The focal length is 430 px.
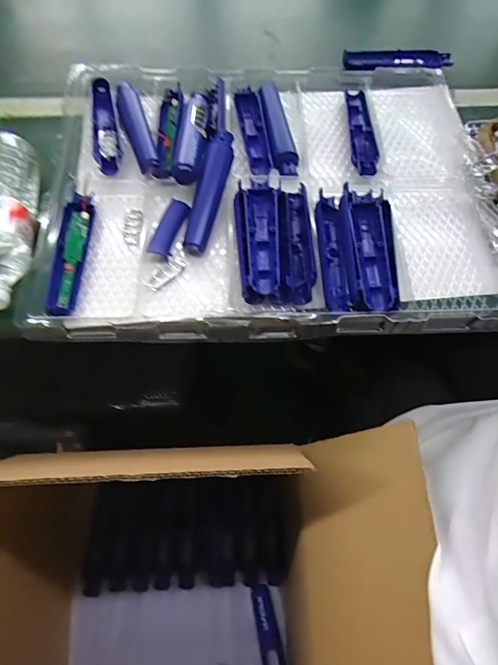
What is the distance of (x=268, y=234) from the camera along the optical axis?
0.517 meters

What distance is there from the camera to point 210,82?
63.3cm

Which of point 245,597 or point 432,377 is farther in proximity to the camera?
point 432,377

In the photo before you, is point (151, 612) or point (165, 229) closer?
point (165, 229)

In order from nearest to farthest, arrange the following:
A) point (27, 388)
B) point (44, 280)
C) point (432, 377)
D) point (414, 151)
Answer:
1. point (44, 280)
2. point (414, 151)
3. point (432, 377)
4. point (27, 388)

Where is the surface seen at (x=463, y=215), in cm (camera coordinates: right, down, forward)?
(27.5, -15.0, 54.4)

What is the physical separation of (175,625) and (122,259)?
59.9cm

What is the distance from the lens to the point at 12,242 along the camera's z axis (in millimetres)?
491

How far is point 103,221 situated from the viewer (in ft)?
1.799

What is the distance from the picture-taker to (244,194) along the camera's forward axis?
532mm

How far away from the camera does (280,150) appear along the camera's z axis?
594 millimetres

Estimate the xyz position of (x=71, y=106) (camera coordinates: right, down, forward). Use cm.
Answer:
(-25.9, -33.0, 62.6)

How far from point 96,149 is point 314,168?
0.298 m

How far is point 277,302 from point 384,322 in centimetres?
12.3

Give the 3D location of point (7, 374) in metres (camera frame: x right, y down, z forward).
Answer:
(-0.524, 0.092, 0.935)

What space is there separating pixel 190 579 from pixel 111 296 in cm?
51.1

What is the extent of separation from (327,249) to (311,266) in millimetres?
37

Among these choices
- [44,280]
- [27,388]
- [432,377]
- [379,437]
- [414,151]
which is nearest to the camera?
[379,437]

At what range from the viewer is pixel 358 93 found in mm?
631

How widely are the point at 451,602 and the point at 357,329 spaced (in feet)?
0.880

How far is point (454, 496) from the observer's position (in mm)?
421

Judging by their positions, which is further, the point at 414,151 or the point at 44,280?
the point at 414,151

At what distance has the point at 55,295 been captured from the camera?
48.6 centimetres
